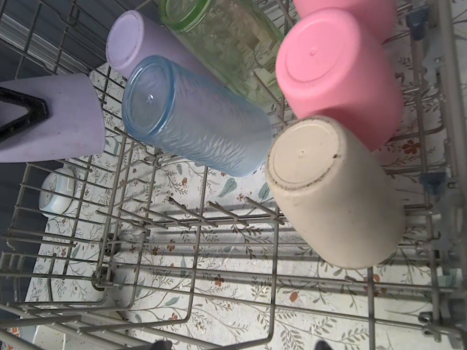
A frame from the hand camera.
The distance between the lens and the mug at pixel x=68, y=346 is 35.6 cm.
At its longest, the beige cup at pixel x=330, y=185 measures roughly 11.5 cm.
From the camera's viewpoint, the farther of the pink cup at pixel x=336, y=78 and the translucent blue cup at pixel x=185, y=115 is the translucent blue cup.
